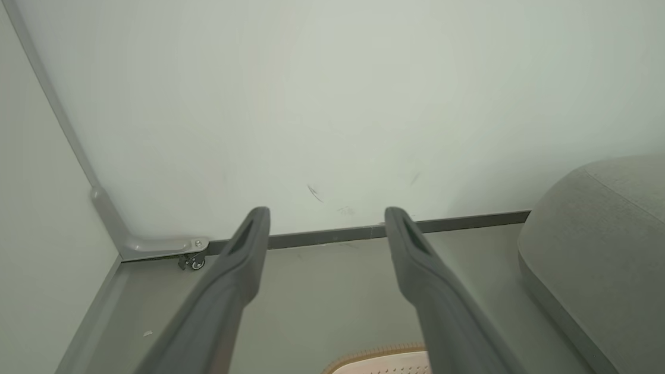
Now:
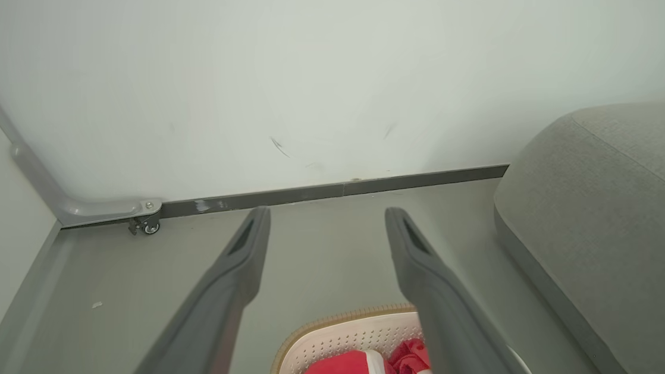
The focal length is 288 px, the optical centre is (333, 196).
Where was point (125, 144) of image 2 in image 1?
[183, 189]
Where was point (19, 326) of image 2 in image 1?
[80, 349]
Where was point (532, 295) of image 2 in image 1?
[560, 341]
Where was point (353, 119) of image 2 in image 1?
[381, 169]
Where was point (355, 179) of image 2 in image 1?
[382, 222]
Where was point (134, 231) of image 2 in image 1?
[183, 266]
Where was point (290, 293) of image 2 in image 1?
[322, 330]
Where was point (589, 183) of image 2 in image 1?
[604, 231]
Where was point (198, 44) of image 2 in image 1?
[252, 109]
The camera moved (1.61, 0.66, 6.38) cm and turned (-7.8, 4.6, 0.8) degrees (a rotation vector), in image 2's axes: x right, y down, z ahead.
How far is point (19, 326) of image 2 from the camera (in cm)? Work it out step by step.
In image 1: (80, 349)
Lens distortion: too large to triangulate
Depth ≈ 46.5 cm
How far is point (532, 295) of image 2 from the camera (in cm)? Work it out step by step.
In image 1: (560, 341)
Lens distortion: too large to triangulate
Depth ≈ 59.0 cm
